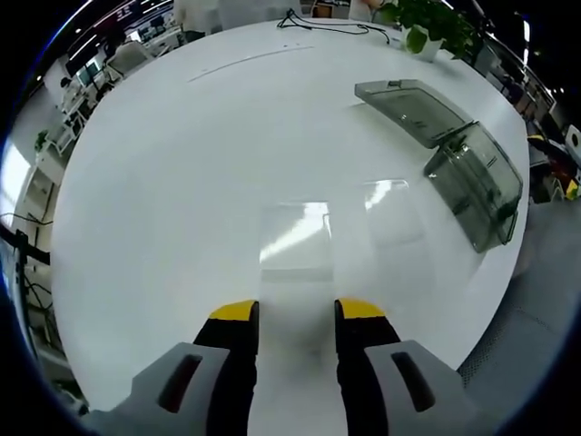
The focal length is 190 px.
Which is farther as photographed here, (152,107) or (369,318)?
(152,107)

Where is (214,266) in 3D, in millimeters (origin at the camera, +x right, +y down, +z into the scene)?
(-61, 37, 132)

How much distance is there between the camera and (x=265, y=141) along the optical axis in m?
0.180

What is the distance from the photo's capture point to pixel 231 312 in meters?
0.091

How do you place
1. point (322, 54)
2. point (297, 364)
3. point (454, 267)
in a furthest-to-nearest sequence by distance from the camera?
1. point (322, 54)
2. point (454, 267)
3. point (297, 364)

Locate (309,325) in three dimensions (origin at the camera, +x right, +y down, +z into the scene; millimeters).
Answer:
(10, 74, 116)

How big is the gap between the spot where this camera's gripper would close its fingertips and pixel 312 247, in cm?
4.4

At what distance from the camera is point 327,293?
0.409 ft

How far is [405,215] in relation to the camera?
0.147 m

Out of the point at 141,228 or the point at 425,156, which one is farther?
the point at 425,156

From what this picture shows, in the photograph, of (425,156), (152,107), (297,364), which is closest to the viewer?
(297,364)

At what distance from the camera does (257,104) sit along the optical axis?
0.209 meters

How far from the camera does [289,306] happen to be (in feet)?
0.399

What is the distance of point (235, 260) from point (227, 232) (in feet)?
0.078

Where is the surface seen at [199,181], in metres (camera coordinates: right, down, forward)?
(-0.090, -0.034, 0.163)

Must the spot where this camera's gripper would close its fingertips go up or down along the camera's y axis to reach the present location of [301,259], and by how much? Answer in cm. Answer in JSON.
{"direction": "up", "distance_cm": 2.8}

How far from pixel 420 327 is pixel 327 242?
107 millimetres

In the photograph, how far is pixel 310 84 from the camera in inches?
8.99

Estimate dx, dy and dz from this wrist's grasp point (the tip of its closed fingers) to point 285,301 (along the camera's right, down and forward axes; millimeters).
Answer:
(-10, -1, 8)

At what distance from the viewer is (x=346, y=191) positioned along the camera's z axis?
156 mm

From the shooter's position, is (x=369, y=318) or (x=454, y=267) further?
(x=454, y=267)

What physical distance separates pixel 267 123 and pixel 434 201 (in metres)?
0.193

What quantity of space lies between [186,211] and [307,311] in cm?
12.9

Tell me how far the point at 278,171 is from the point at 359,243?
9.1 centimetres

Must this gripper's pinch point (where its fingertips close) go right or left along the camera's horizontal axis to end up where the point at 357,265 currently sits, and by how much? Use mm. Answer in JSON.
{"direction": "right", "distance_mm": 42}

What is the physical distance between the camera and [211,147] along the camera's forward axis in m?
0.180

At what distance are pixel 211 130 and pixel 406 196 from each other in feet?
0.715
